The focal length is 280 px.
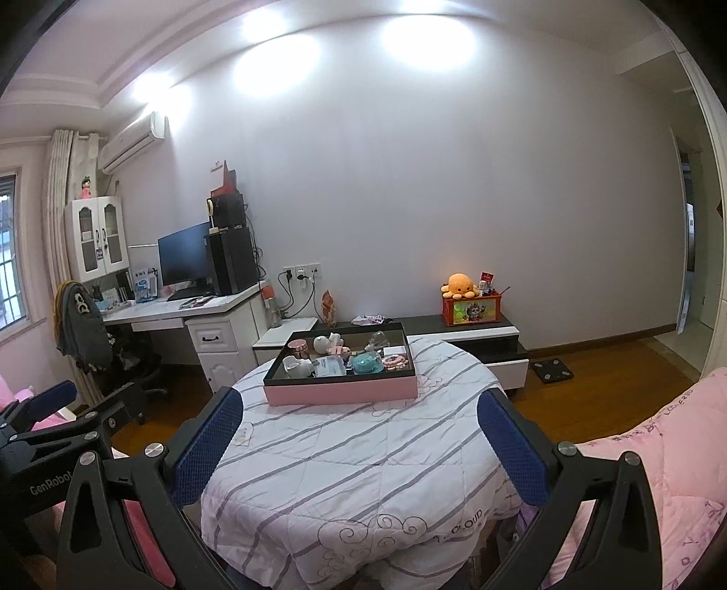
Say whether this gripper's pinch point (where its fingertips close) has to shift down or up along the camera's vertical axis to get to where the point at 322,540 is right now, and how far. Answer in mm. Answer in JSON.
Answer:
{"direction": "down", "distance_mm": 231}

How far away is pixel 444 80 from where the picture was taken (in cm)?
126.7

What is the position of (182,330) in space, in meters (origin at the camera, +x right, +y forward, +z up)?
(-1.470, 2.012, -0.164)

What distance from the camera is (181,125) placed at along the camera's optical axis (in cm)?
148.6

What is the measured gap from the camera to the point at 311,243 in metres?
1.683

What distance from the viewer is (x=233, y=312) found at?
136.1 cm

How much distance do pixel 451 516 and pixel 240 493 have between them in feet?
0.902

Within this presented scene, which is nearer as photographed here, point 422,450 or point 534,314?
point 422,450

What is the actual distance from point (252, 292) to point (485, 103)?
1.896 meters

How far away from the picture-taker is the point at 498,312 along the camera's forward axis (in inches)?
57.76

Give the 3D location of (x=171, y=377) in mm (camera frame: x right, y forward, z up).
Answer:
(-1676, 2054, -598)

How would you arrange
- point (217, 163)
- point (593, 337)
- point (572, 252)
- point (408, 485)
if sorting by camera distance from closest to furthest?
point (408, 485)
point (217, 163)
point (572, 252)
point (593, 337)

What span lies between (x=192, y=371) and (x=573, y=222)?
322.6 centimetres

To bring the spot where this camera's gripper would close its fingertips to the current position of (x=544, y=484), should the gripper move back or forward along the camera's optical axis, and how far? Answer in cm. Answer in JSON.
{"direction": "back", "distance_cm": 7.4}

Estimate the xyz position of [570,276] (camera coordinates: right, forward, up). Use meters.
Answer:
(1.474, 1.536, 0.240)

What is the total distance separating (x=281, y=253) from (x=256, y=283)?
247 mm

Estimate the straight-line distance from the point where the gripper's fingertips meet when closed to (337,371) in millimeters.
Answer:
423

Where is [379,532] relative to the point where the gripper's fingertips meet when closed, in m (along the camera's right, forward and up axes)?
(0.022, 0.114, -0.214)

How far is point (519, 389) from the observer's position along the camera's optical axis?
4.729 ft

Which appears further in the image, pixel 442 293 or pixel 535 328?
pixel 535 328

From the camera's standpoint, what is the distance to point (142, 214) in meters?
1.742

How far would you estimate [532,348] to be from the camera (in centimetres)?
172.2

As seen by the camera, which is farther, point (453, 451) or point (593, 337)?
point (593, 337)

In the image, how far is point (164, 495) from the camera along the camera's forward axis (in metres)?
0.045

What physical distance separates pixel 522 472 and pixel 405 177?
5.487 ft

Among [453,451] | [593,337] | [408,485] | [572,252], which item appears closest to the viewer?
[408,485]

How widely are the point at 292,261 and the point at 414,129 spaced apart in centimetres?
112.8
